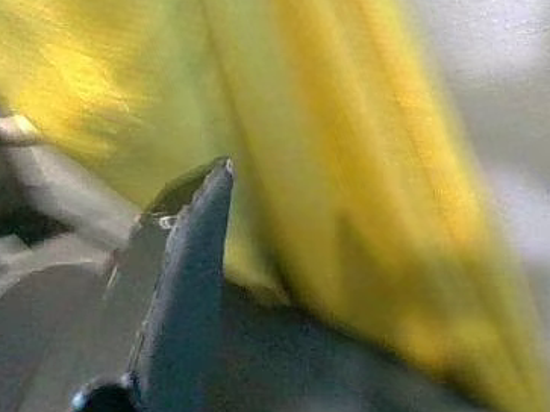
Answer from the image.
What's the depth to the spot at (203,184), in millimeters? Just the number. 99
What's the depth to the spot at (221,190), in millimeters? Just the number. 105
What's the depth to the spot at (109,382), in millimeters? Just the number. 70
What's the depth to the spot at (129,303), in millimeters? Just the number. 77
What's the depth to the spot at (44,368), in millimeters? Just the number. 74
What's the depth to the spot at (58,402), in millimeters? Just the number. 70
